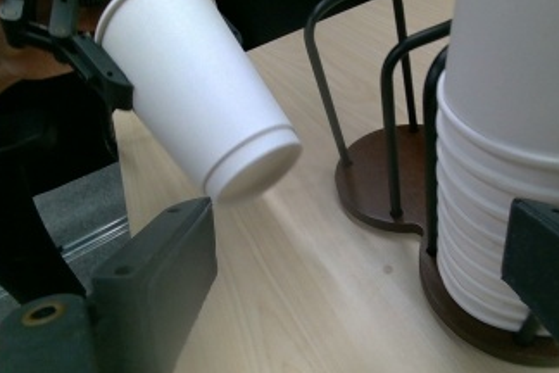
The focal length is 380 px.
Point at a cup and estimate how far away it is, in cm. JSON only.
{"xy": [206, 106], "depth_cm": 18.8}
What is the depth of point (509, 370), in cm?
18.2
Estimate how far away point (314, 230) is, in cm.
27.0
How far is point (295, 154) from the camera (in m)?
0.21
